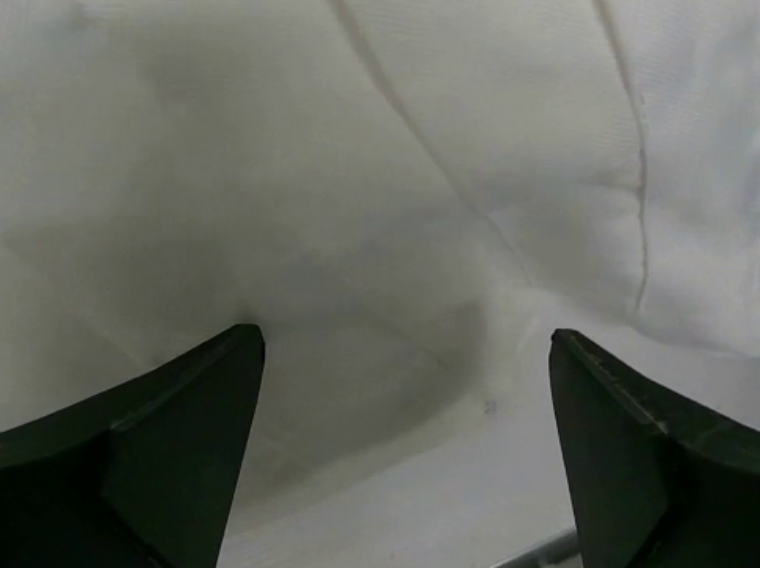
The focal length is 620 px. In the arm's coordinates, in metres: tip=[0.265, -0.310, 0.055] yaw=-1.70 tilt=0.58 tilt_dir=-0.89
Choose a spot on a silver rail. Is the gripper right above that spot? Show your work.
Silver rail: pixel (564, 556)
Where the gripper would land: (355, 275)
Offset right in the image ≈ 0.100 m
Offset up in the image ≈ -0.182 m
Image right, in the arm's axes = (cos(yaw), sin(yaw)) = (cos(-1.70), sin(-1.70)) = (-0.129, -0.992)
Image up, in the arm's axes = (-sin(yaw), cos(yaw)) = (0.992, -0.129)
Move = offset right * image right + offset up * image up = 0.100 * (-0.129, -0.992) + (-0.182) * (0.992, -0.129) = (-0.193, -0.076) m
Target = tip + move = (0.265, -0.310) + (-0.193, -0.076) = (0.072, -0.386) m
Length of the move = sqrt((-0.193)^2 + (-0.076)^2) = 0.207 m
Lined up (within 0.02 m)? 0.207 >= 0.02, so no
